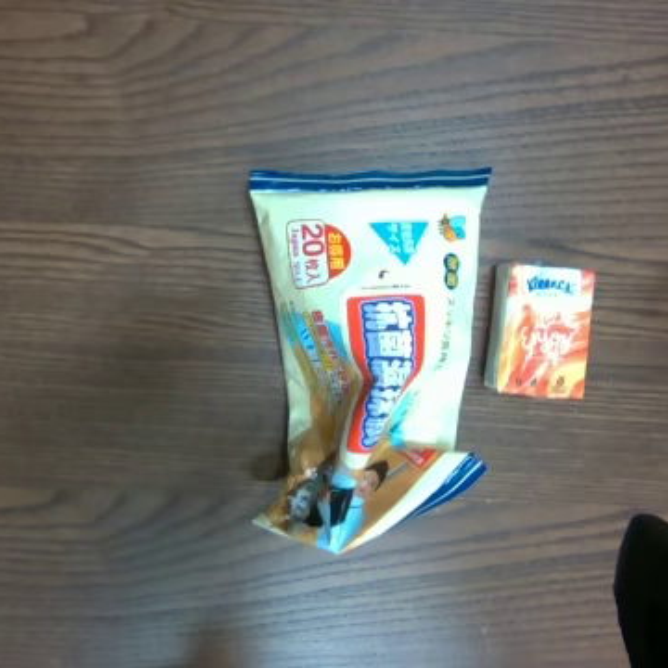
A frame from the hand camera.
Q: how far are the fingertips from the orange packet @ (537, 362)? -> The gap is 28.3 cm.
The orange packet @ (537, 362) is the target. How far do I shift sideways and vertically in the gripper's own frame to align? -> You'd move 14.0 cm right and 9.1 cm down.
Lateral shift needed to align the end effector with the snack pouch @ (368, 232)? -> Should be 4.3 cm right.
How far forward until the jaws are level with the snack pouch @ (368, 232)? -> Roughly 24.8 cm.
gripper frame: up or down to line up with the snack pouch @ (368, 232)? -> You'd move down.
